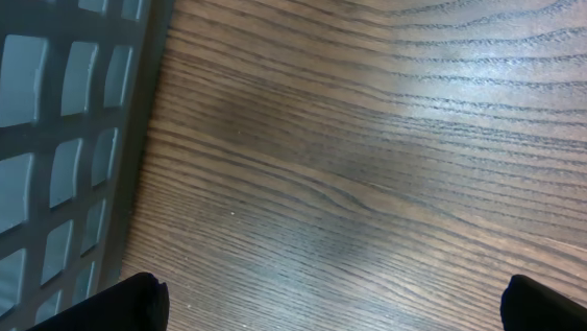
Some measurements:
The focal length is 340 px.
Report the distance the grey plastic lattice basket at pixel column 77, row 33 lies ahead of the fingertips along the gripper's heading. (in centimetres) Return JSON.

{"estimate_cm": 4.5}

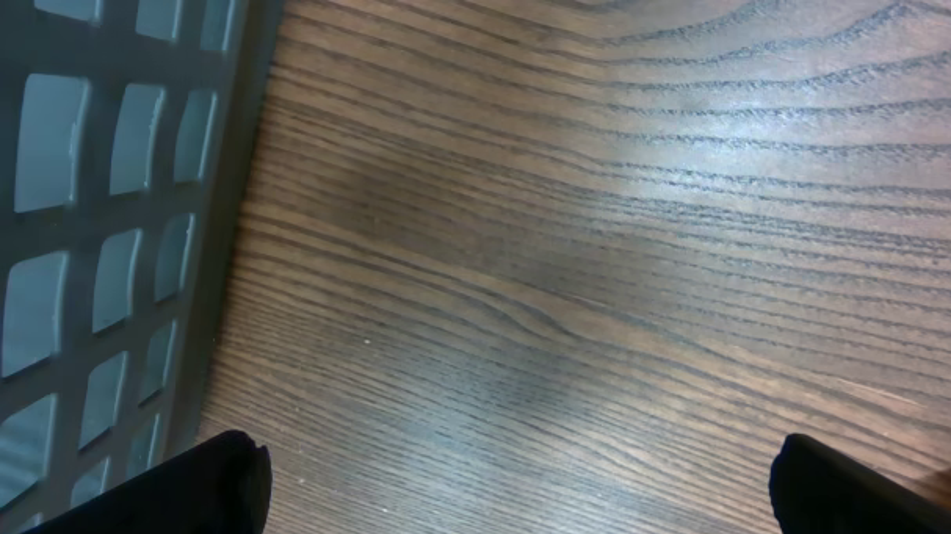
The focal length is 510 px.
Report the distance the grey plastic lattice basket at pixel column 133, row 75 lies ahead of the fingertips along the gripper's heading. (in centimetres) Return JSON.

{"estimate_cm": 4.5}

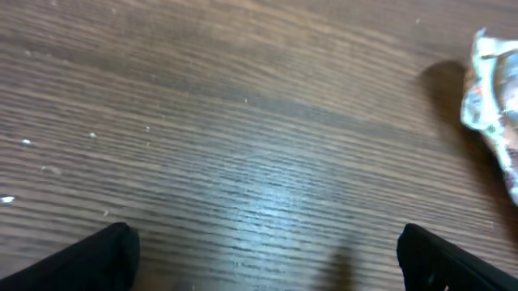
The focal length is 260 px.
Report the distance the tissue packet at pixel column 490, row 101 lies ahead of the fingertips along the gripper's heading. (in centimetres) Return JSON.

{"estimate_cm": 8.2}

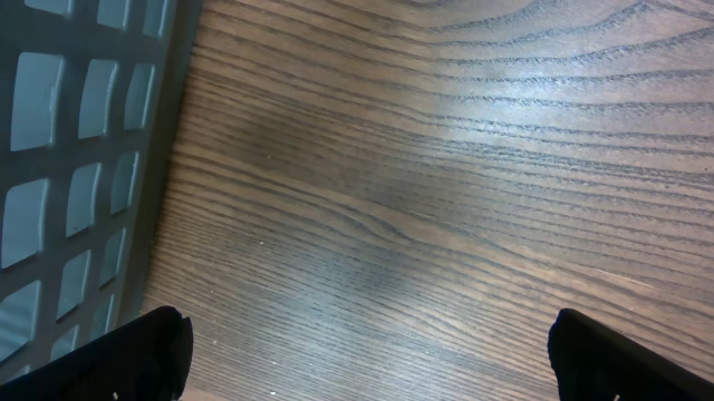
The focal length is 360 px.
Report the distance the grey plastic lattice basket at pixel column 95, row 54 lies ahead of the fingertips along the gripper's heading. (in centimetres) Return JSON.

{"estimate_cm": 4.5}

